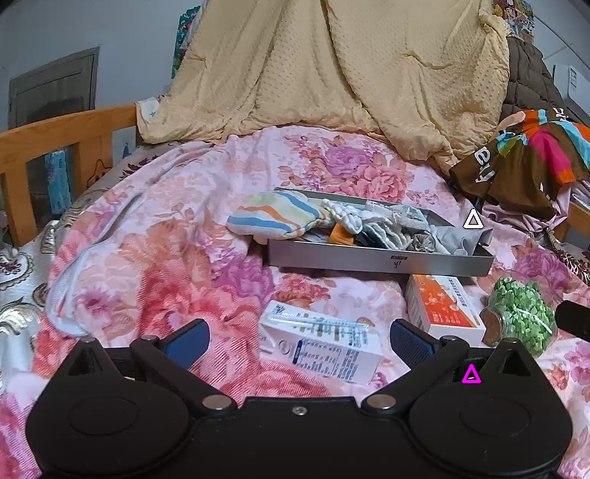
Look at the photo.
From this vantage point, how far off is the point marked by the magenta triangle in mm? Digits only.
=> 78
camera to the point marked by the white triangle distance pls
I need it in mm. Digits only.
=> 607
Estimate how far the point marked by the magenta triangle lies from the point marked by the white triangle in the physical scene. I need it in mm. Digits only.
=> 663
